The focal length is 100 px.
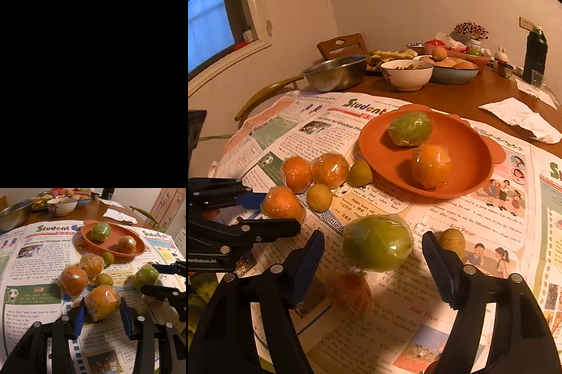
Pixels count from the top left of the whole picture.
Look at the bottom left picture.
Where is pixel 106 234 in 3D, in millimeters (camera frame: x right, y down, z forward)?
(26, -99, 190)

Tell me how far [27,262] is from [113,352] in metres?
0.201

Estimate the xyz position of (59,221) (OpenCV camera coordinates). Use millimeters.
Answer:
(-102, -174, 237)

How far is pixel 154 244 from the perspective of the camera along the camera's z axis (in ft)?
0.932

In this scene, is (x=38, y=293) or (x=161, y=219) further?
(x=161, y=219)

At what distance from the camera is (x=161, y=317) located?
134 mm

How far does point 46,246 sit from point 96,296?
155 mm

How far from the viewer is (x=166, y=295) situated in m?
0.093

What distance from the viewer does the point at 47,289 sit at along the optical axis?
13.5cm

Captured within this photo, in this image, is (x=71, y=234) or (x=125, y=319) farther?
(x=71, y=234)

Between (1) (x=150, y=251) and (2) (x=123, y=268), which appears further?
(1) (x=150, y=251)

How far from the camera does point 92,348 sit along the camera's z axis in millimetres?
101

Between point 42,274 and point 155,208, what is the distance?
6.526 ft

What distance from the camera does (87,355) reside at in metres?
0.094

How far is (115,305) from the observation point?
3.92 inches

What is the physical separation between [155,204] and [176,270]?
1.819 m

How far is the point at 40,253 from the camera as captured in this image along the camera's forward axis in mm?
166
